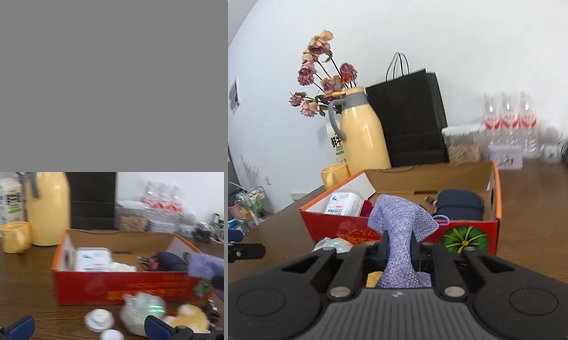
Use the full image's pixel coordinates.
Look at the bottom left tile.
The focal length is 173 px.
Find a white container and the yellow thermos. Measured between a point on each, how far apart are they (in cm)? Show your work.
White container: at (93, 260), depth ≈ 30.4 cm
Yellow thermos: at (49, 212), depth ≈ 47.9 cm
Difference in the image plane ≈ 20.1 cm
Depth difference = 47.9 - 30.4 = 17.5 cm
Distance = √(difference in the image plane² + depth difference²) = √(20.1² + 17.5²) = 26.7 cm
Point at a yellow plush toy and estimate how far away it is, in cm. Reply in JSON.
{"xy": [188, 320], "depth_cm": 19.5}
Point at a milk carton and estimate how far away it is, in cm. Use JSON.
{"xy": [10, 201], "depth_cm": 52.2}
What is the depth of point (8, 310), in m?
0.282
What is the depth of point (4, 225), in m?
0.492
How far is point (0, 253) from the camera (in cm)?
48.2
